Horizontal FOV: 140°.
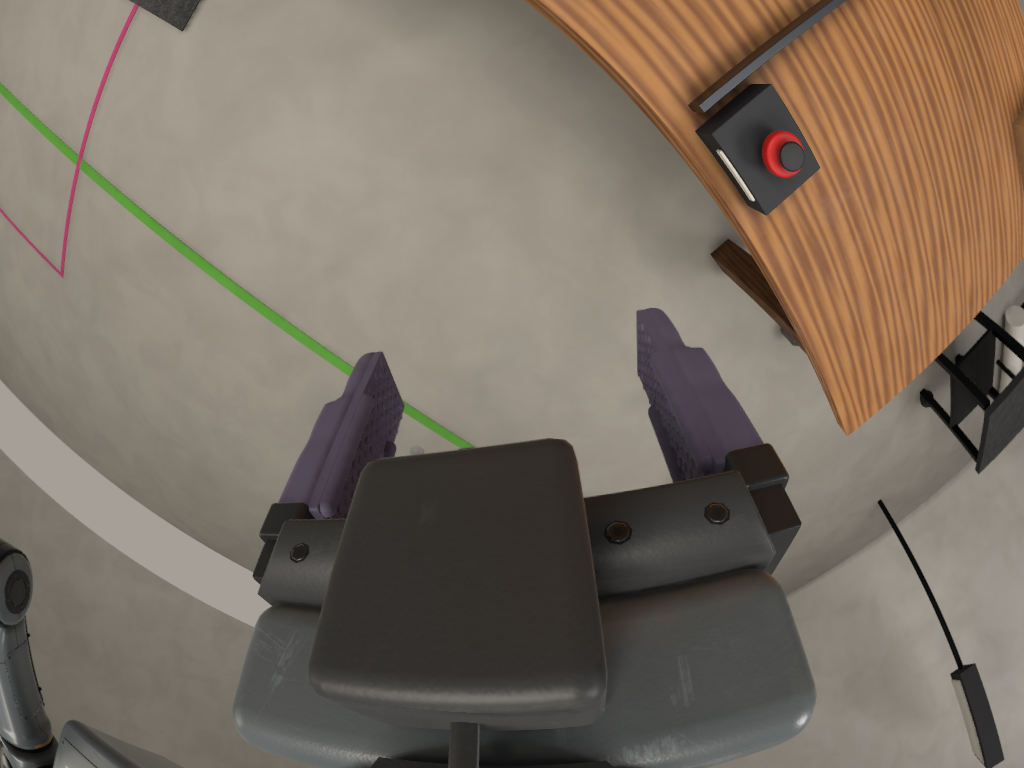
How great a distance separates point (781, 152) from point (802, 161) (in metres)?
0.031

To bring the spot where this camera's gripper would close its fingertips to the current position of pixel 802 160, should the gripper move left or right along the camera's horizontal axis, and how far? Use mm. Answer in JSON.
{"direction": "right", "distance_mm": 323}

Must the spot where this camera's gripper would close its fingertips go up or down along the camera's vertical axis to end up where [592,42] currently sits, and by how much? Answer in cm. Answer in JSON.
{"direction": "up", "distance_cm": 37.8}

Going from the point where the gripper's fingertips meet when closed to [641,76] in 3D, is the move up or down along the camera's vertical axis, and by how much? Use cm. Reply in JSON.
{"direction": "up", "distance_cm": 34.9}

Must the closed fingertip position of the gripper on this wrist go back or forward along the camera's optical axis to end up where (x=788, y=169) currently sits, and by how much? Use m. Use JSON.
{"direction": "forward", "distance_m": 0.192}

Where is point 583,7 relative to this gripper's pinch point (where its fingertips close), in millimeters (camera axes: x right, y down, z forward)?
(80, -413, 174)

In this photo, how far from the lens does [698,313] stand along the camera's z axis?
57.09 inches

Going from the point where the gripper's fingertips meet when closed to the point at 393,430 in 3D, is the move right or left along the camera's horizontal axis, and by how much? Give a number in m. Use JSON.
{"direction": "left", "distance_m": 0.045}

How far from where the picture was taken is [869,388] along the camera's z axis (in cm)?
65.8

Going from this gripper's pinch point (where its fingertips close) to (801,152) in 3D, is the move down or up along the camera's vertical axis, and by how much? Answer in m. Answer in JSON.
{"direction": "up", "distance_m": 0.247}

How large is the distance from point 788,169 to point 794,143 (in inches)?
1.25

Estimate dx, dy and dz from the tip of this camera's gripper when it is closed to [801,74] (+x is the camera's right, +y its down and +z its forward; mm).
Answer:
(378, -396, 190)

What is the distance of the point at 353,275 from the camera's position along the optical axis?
1355mm

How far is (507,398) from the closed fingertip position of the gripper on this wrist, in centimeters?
152.5

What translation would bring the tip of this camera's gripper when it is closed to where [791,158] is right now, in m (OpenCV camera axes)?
(0.306, -0.238, 0.184)

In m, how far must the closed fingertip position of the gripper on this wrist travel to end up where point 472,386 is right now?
1.494

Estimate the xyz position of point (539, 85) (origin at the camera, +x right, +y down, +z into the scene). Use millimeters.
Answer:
(80, -864, 1001)

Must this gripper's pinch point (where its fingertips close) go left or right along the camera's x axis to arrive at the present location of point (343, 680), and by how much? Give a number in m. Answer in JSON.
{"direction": "left", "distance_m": 0.017}

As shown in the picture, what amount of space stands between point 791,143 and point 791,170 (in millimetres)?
31

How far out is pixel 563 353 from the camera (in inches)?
61.26
